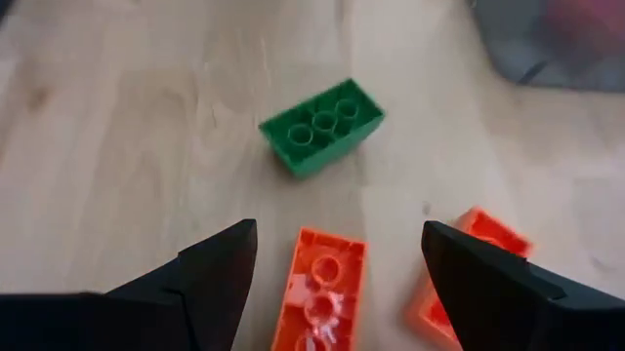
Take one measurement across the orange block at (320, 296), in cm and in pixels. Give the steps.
Actual span ~ 3.1 cm
Endpoints: (286, 288), (359, 306)
Span in pixels = sqrt((359 - 286)**2 + (306 - 288)**2) = 75 px
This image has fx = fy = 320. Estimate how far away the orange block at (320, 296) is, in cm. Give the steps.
Distance from the camera = focal length * actual span / span in pixels = 320 * 3.1 / 75 = 13.2 cm
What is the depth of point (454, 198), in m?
0.19
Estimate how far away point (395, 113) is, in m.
0.21
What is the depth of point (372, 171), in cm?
18.7
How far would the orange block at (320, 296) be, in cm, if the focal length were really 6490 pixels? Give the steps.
Distance from the camera = focal length * actual span / span in pixels = 6490 * 3.1 / 75 = 268.3 cm
